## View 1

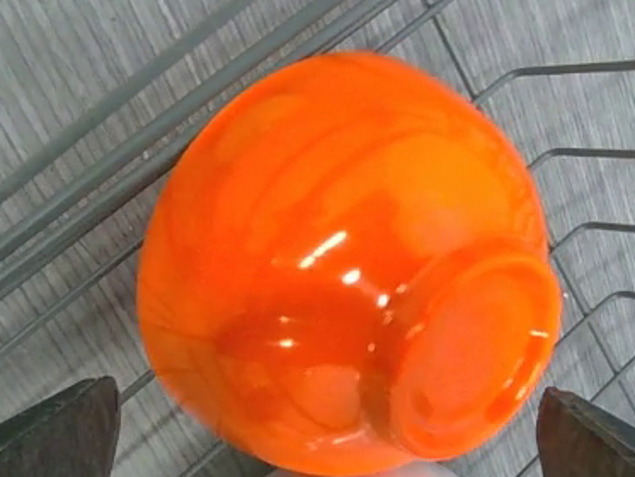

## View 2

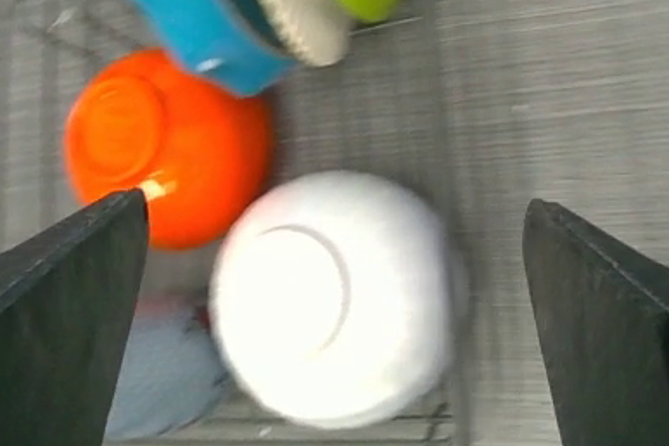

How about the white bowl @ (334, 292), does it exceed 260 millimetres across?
No
